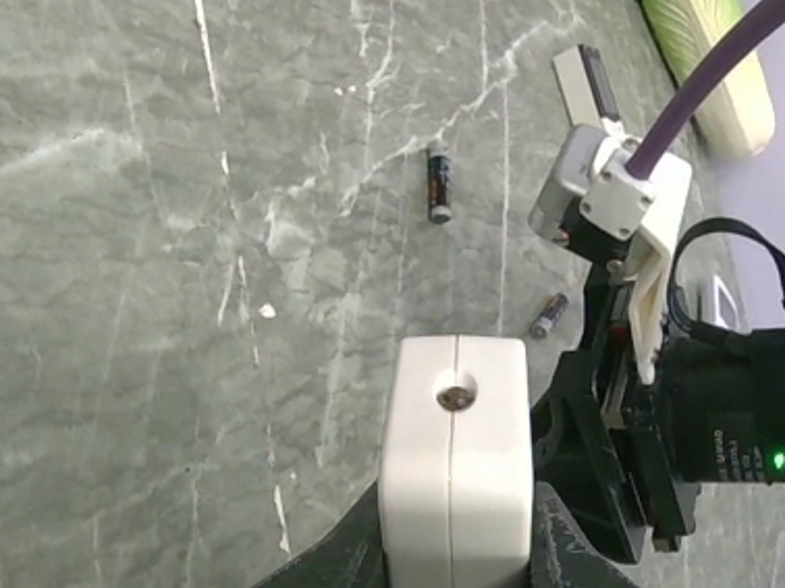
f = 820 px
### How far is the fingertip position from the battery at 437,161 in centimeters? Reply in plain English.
I estimate 28.7 cm.

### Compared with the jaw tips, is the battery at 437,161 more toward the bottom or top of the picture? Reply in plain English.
The battery at 437,161 is nearer the top of the picture than the jaw tips.

